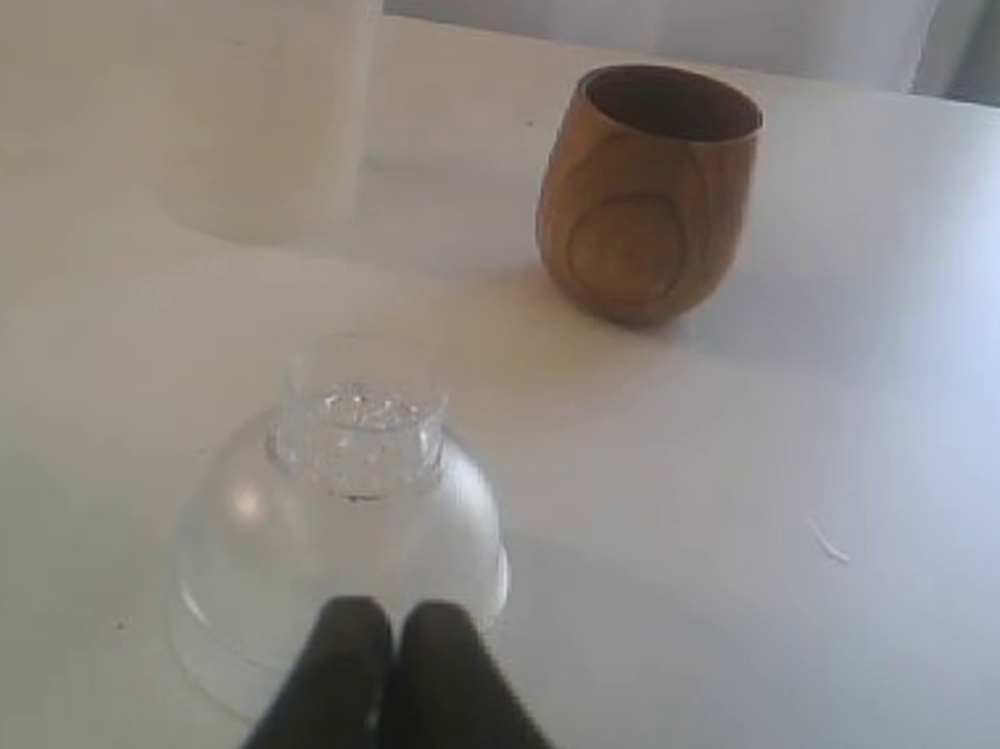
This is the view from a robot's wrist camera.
| object width the wooden cup | 2.8 inches. |
| viewer distance to the wooden cup | 17.2 inches. |
